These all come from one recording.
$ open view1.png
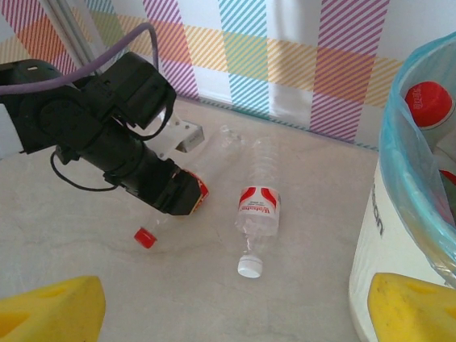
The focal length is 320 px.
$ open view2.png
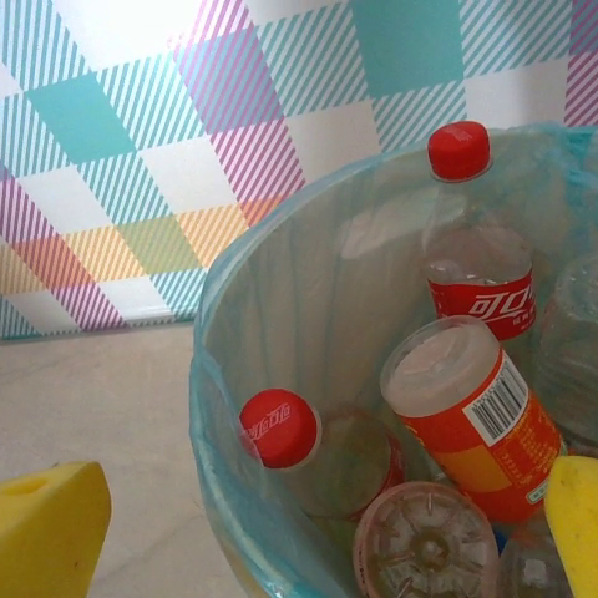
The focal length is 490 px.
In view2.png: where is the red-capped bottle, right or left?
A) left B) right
B)
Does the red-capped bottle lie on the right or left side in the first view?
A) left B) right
A)
